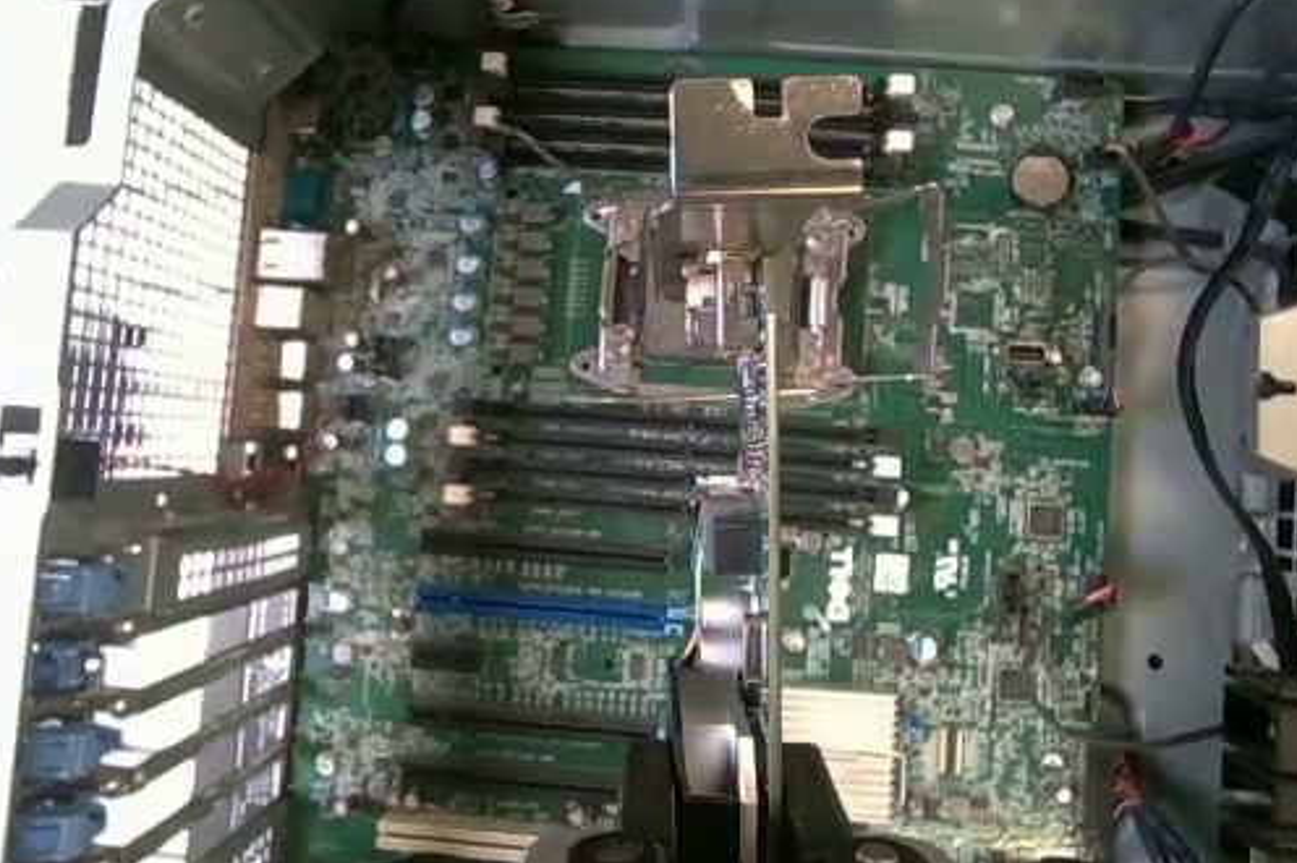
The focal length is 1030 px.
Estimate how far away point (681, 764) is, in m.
0.12
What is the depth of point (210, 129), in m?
0.32
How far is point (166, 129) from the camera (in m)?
0.29
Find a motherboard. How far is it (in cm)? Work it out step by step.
Pixel: (529, 417)
Edge pixels: (306, 471), (1106, 480)
Span in the image = √((1106 − 306)² + (480 − 471)²) = 800 px
Actual span ≈ 28.7 cm
Depth = focal length × actual span / span in the image = 1030 × 28.7 / 800 = 37.0 cm
